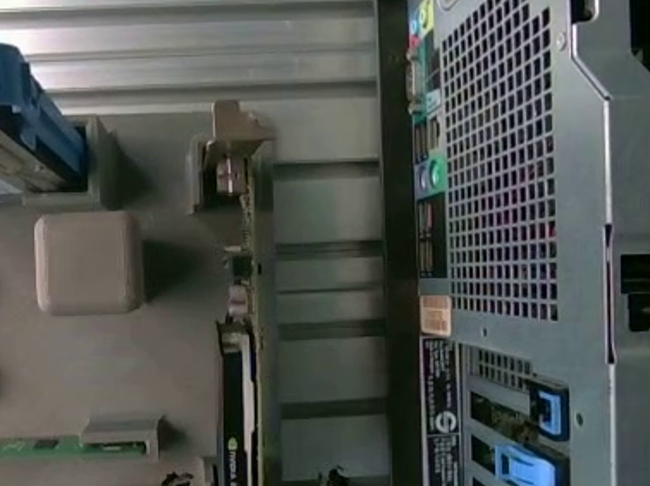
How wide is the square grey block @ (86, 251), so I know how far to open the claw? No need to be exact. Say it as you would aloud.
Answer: Twenty-nine millimetres.
